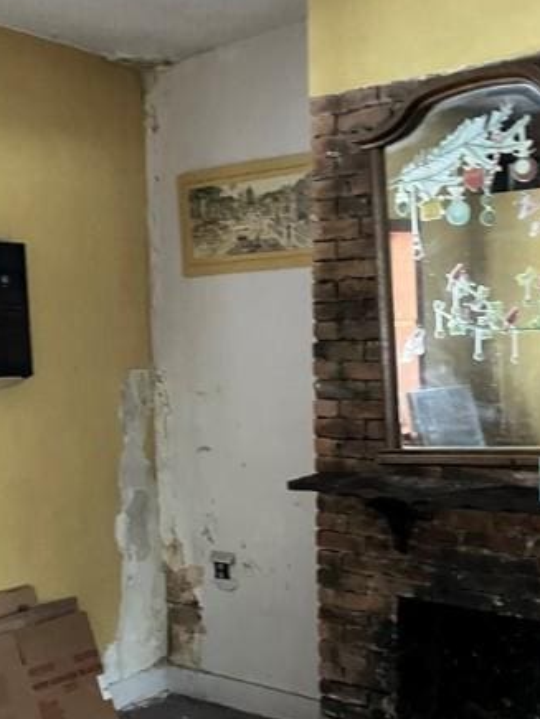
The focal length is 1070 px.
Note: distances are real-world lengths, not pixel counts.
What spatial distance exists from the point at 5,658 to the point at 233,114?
2.05 meters

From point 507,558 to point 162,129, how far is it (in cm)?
213

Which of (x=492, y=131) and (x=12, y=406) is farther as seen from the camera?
(x=12, y=406)

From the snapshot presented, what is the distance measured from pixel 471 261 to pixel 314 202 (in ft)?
1.89

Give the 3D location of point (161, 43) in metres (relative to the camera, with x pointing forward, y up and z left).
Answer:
(3.83, 1.10, 0.38)

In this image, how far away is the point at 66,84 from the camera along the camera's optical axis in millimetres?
3824

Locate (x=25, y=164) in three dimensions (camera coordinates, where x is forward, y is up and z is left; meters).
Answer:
(3.67, 0.66, 0.83)

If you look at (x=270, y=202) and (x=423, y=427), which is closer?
(x=423, y=427)

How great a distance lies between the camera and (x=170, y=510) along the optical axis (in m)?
4.13

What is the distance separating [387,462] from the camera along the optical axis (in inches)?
119

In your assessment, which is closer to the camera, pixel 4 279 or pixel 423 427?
pixel 423 427

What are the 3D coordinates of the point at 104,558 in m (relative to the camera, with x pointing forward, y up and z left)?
(3.92, -0.74, 0.62)

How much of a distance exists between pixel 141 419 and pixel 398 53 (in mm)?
1710

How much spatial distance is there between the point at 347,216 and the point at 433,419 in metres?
0.65

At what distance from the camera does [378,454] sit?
3.05 m

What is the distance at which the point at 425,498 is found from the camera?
2.72m

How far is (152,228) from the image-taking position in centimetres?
413

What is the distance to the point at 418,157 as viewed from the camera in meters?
2.95

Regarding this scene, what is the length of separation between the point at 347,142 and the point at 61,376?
133 cm

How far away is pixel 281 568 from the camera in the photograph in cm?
380

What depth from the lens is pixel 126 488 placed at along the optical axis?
402cm
